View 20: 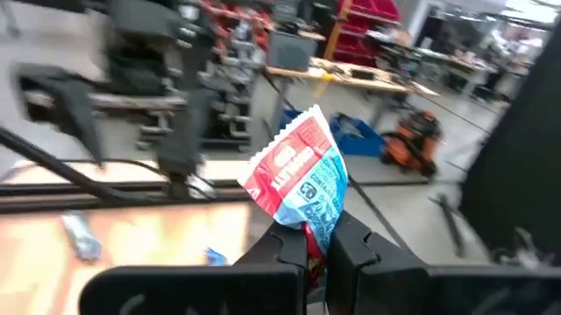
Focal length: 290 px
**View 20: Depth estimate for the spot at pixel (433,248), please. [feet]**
6.6

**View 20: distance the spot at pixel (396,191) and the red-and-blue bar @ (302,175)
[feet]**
8.8

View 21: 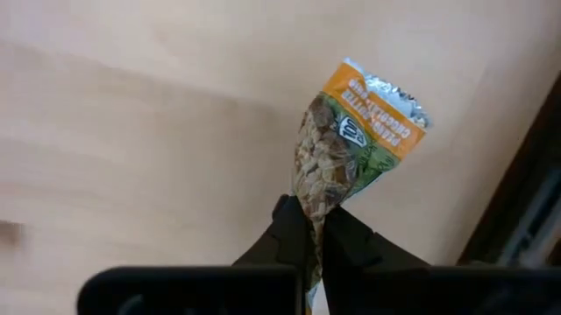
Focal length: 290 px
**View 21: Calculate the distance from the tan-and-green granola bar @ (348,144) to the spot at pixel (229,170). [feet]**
0.3

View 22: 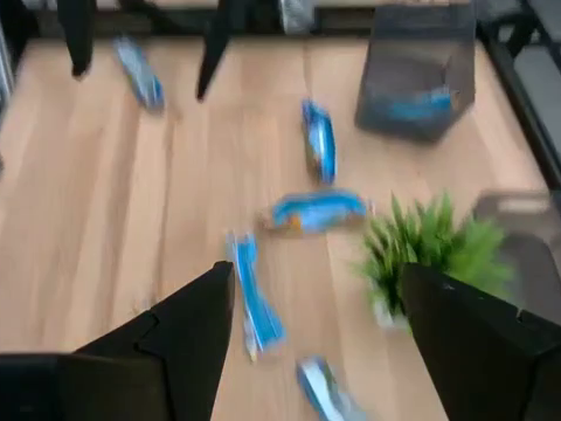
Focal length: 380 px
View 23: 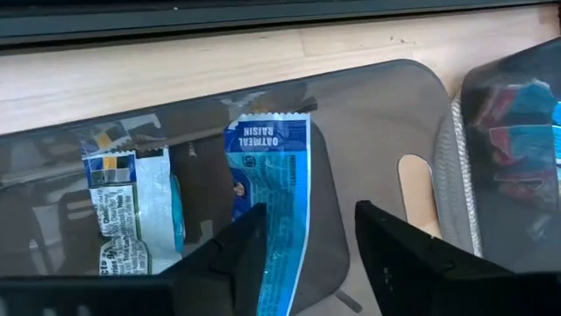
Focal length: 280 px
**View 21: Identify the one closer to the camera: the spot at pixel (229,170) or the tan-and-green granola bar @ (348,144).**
tan-and-green granola bar @ (348,144)

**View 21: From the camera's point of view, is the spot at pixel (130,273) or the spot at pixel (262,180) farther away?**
spot at pixel (262,180)

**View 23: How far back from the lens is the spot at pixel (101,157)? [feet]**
0.4

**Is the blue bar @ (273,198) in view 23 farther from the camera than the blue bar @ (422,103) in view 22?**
no

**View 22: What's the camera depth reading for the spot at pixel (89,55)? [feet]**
0.6

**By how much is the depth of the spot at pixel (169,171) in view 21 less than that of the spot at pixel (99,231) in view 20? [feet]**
1.4

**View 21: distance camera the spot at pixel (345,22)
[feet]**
0.4

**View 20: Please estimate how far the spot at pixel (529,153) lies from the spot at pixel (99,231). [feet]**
7.8

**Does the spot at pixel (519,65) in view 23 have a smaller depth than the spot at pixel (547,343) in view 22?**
no

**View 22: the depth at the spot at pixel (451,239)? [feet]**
1.0

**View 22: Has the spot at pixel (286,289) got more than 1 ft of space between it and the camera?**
yes

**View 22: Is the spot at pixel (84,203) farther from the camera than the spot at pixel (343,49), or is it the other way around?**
spot at pixel (343,49)

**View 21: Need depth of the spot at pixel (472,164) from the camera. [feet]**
0.5

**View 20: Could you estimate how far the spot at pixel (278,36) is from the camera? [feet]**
6.9

